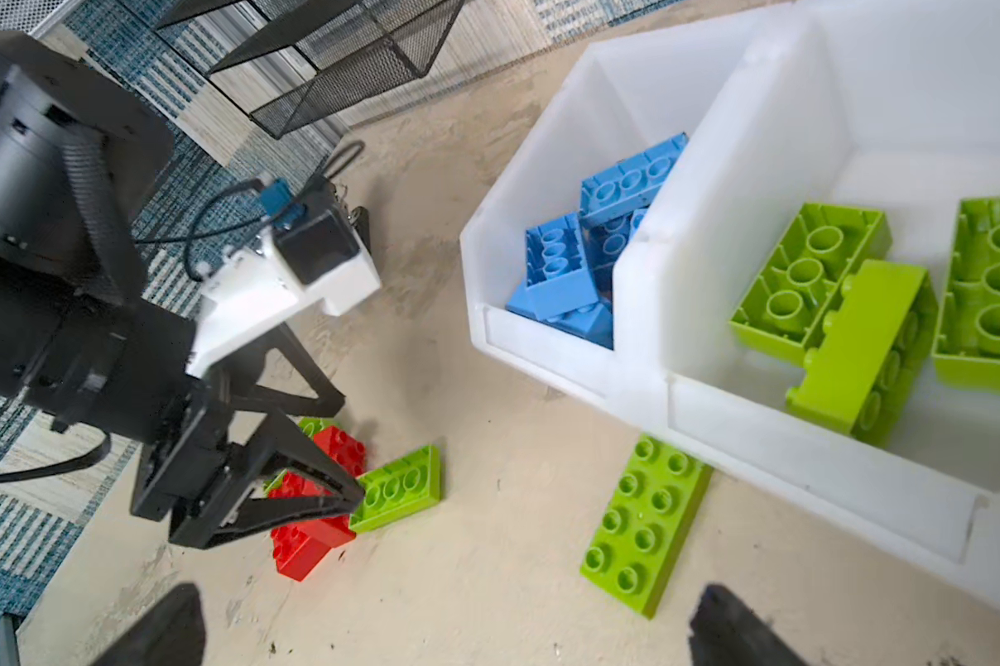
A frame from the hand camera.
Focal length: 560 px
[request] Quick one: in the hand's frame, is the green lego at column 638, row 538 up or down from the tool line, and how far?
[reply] Down: 9.9 centimeters.
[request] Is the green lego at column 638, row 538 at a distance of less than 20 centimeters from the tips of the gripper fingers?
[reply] Yes.
